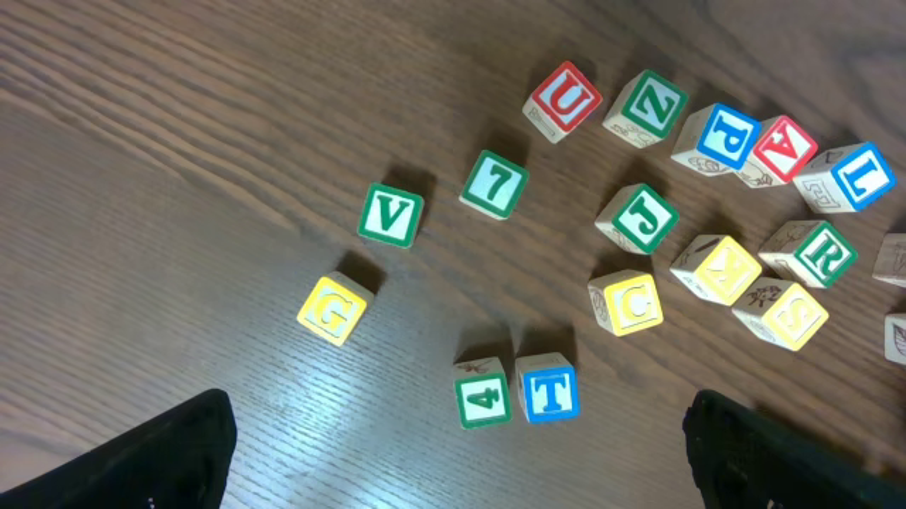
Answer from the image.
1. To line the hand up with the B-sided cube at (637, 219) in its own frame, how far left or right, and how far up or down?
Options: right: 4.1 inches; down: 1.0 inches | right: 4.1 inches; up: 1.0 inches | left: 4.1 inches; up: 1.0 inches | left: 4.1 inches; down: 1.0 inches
right: 4.1 inches; down: 1.0 inches
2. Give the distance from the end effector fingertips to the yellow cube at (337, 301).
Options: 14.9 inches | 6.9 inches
6.9 inches
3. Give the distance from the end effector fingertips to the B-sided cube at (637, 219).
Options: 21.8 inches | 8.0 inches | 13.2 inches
8.0 inches
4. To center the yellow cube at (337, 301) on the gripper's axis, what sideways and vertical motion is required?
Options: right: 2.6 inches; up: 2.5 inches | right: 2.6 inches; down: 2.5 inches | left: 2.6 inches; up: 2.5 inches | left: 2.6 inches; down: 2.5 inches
left: 2.6 inches; down: 2.5 inches
